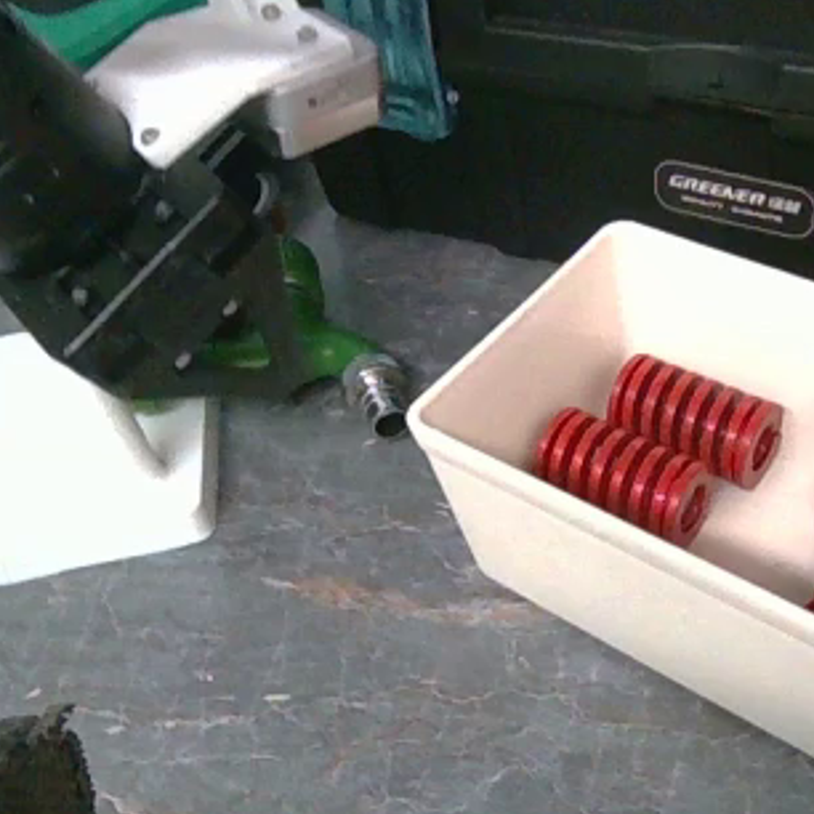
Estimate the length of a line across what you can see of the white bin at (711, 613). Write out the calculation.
True size ≈ 12.1 cm
Edge pixels: (608, 641), (805, 279)
Apparent size = √((805 − 608)² + (641 − 279)²) = 412 px
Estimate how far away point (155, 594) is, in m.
0.336
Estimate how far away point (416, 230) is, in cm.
46.6
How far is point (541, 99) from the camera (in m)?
0.370
